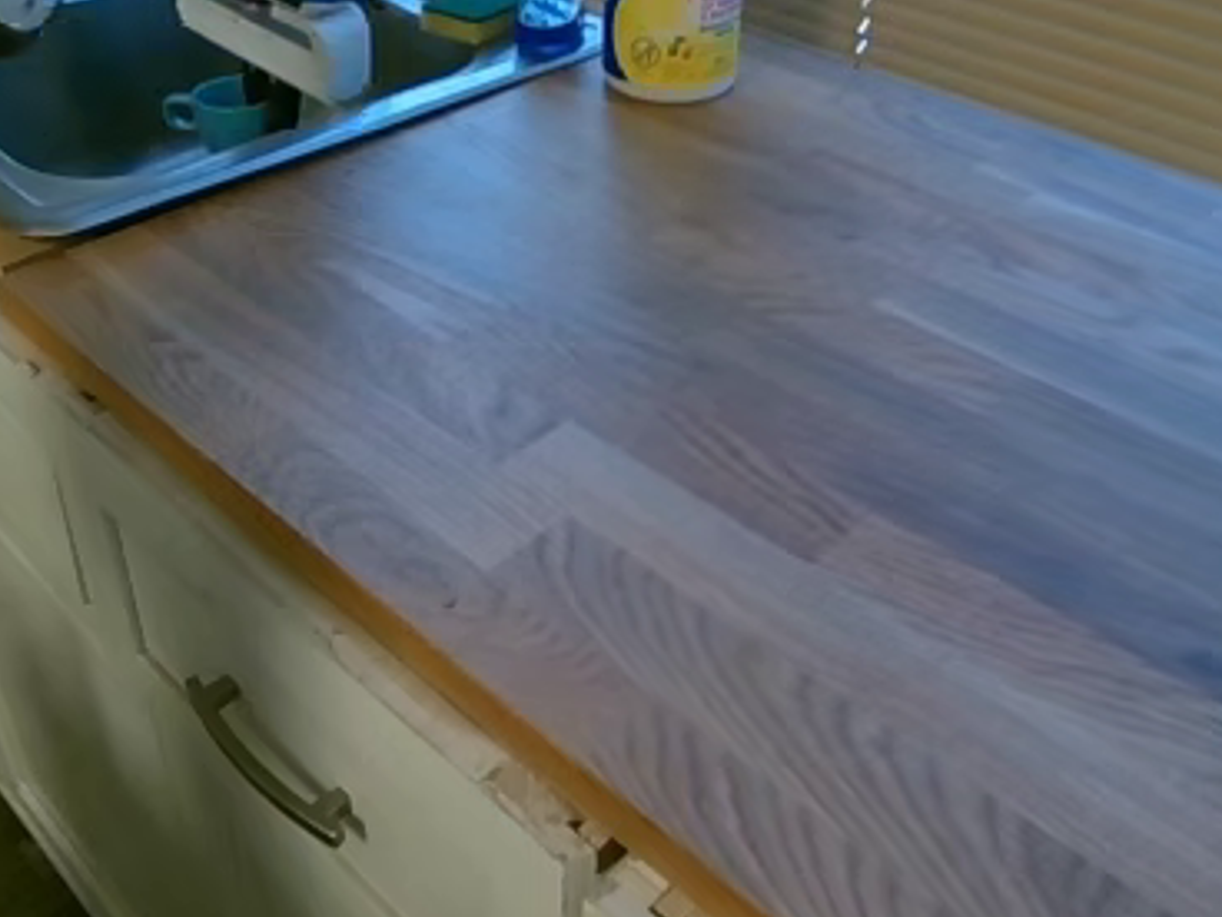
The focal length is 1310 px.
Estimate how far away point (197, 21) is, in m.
1.100
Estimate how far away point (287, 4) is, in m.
0.988
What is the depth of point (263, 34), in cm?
104.8
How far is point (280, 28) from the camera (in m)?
1.034
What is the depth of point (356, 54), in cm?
101.5
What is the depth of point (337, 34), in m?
0.995
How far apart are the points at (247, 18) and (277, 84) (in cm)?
5.8
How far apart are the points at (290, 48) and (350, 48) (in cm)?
5.8
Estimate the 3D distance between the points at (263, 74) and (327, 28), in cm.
12.0
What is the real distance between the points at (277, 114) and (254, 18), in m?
0.085
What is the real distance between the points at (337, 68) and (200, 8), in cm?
16.7
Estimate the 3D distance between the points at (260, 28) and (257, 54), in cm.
2.6
